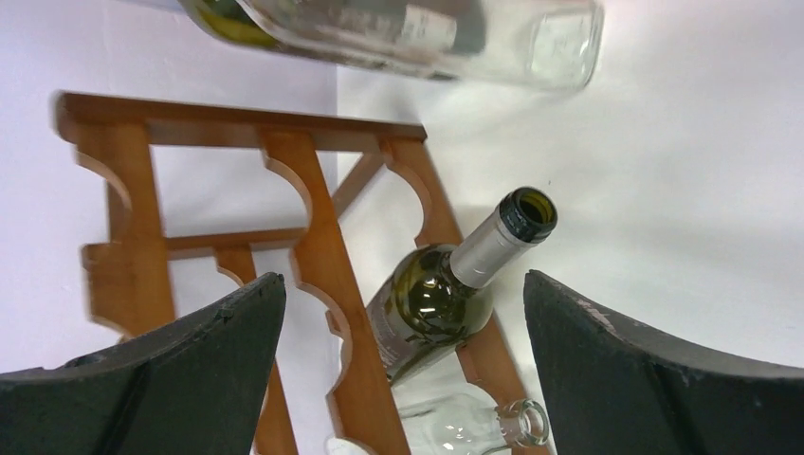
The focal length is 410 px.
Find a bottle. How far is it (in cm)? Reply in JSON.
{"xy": [428, 310], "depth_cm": 26.9}
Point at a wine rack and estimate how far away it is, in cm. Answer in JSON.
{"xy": [113, 127], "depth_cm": 24.1}
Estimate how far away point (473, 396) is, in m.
0.333
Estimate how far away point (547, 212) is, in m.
0.203
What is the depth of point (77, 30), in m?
0.380
